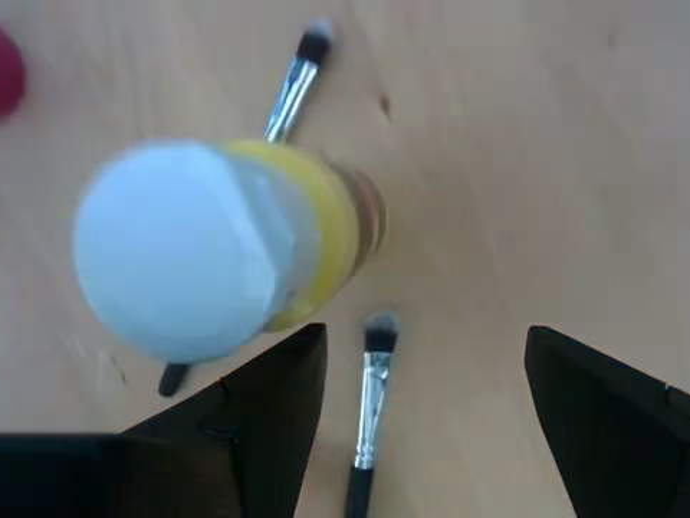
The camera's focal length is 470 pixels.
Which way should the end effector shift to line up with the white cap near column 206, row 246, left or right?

Left

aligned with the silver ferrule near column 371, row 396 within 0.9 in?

No

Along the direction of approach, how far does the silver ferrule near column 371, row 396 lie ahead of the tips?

1.4 in

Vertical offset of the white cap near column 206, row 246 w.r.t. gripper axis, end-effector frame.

1.5 in up

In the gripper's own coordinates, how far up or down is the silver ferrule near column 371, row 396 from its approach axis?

1.6 in down

